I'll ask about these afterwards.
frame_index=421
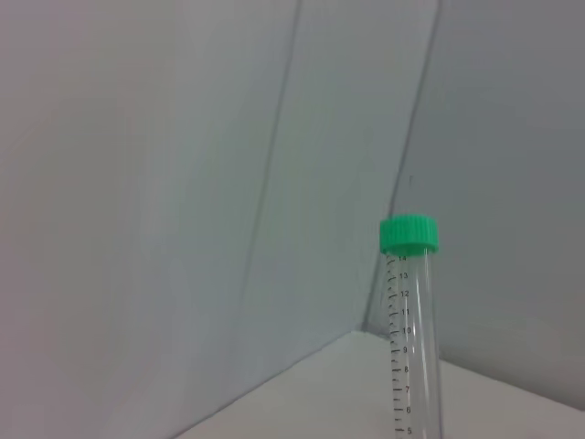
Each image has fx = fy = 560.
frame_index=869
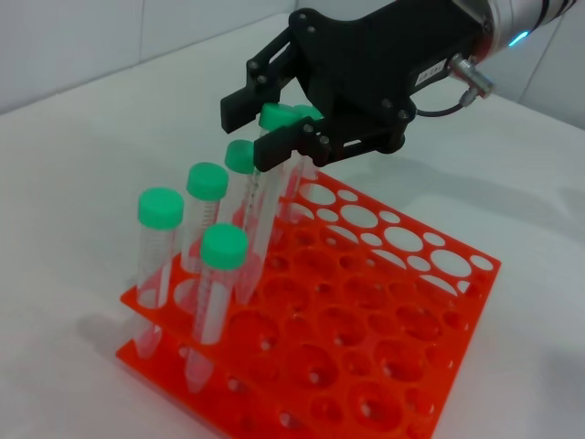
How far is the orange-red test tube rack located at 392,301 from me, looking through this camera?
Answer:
34.5 cm
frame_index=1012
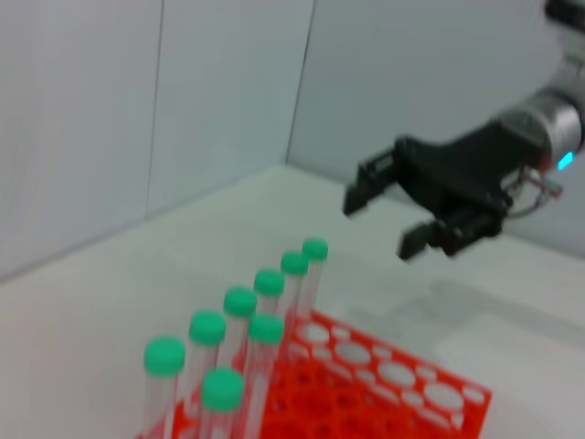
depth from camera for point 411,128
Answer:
92.5 cm
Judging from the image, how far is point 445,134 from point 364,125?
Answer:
13.7 cm
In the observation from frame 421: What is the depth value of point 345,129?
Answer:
66.9 cm
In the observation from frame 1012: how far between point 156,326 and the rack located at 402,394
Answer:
22.6 cm
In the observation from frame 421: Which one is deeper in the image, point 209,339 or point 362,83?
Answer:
Point 362,83
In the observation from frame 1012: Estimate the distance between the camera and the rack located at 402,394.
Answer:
42.3 cm
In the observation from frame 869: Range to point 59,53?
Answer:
53.0 cm
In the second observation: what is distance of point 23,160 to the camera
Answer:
45.3 cm
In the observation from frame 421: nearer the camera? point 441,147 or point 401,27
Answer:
Point 401,27
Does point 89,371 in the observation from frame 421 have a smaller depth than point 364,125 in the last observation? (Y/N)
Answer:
Y
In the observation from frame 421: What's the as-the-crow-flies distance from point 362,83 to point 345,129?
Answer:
6.0 cm
